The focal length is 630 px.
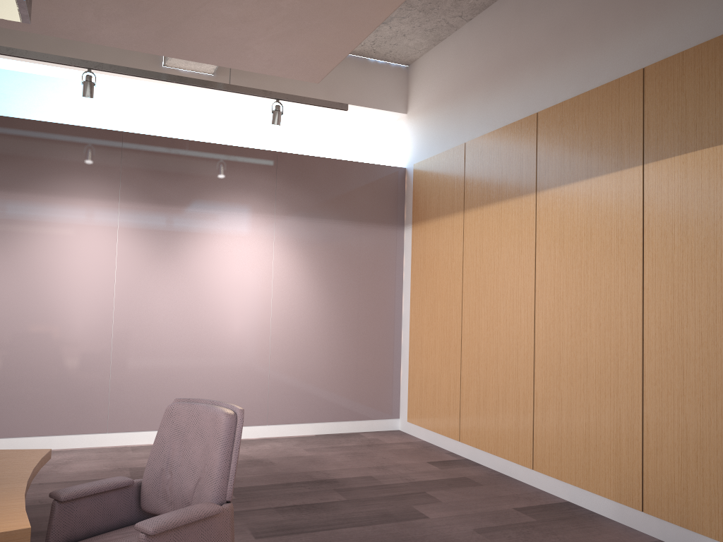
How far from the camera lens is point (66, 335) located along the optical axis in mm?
5846

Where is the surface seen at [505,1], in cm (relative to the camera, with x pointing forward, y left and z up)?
(568, -130, 245)

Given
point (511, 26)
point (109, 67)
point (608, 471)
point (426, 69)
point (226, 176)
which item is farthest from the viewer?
point (426, 69)

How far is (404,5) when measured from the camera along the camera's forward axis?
5.95m

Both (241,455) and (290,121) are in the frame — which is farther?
(290,121)

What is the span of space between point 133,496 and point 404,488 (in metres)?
2.60

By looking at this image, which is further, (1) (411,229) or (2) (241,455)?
(1) (411,229)

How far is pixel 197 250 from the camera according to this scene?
250 inches

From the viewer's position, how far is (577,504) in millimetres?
4545

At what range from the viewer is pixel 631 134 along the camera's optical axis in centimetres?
425

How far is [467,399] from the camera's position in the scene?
5.91m

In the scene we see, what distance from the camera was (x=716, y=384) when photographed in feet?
11.7

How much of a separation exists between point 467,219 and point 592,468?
2.58 metres

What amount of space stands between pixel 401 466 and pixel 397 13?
428cm

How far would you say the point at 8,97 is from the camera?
6.03m

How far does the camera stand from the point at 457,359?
6.11 metres

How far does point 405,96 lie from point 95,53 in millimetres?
3370

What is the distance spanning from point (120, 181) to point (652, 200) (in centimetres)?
472

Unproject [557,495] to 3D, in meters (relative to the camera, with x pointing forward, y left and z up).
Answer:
(4.74, -1.48, -1.70)

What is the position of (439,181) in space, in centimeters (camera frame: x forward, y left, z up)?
(660, -82, 95)

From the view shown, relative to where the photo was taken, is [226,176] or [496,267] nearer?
[496,267]

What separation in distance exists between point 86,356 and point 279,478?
2.29 meters

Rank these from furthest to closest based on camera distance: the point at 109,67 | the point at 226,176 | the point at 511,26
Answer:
the point at 226,176 → the point at 511,26 → the point at 109,67
